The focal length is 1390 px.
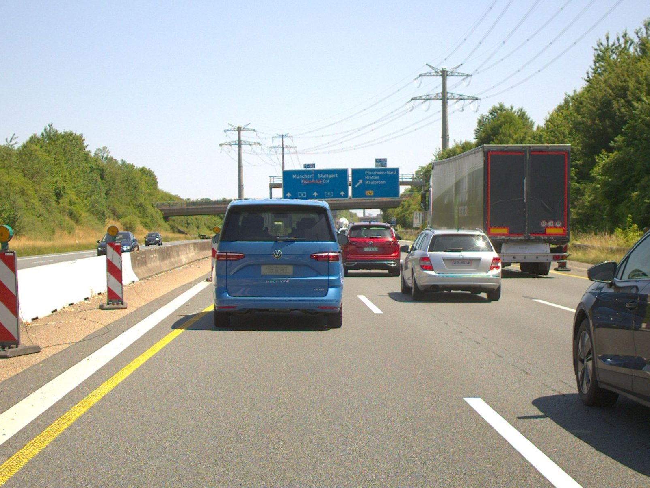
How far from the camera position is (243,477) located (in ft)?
27.7

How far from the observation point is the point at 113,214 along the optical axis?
965 inches

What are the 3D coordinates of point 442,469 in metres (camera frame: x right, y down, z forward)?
(0.74, 1.40, 8.73)

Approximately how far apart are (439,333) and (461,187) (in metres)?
30.3

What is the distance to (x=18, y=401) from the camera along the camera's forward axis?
11.8 metres

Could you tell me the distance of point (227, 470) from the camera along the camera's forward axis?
857 cm

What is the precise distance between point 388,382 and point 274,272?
6201mm

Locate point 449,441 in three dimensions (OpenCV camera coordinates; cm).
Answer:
(88, 138, 984)

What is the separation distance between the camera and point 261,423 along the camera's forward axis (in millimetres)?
10671

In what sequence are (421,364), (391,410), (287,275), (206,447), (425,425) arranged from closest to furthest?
(206,447) < (425,425) < (391,410) < (421,364) < (287,275)

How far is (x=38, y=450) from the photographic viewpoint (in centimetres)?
928

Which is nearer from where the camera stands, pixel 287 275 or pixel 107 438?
pixel 107 438

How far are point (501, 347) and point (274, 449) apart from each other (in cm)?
844

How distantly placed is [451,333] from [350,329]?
1.52 metres

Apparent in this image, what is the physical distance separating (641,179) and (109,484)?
6345cm

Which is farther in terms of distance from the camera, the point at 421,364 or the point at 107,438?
the point at 421,364

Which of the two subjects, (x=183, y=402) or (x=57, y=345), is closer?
(x=183, y=402)

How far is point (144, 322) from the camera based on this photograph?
69.8ft

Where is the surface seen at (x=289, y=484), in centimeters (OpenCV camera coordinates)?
(-21, 140, 816)

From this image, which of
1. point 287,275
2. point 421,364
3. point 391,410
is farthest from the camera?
point 287,275

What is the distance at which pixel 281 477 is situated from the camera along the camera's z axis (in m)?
8.40

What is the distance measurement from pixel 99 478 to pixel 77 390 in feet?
14.4

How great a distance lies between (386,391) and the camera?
12.6m
